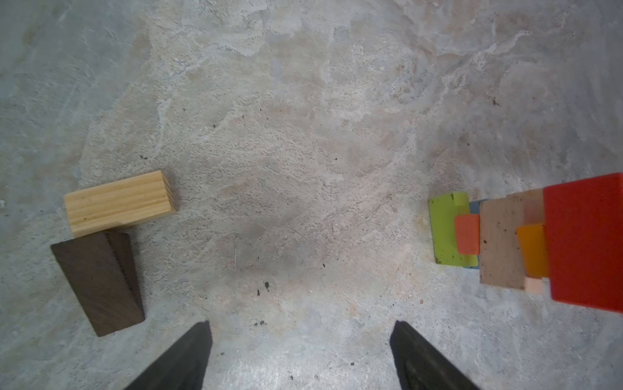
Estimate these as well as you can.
What width must the gripper clear to close on the tan block @ (119, 202)? Use a full sentence.
The tan block @ (119, 202) is roughly 3.0cm across.
For the tan bar @ (500, 243) and the orange bar @ (532, 249), whose distance to the camera is larger? Use a full sentence.
Comparing the tan bar @ (500, 243) with the orange bar @ (532, 249), the object at greater depth is the tan bar.
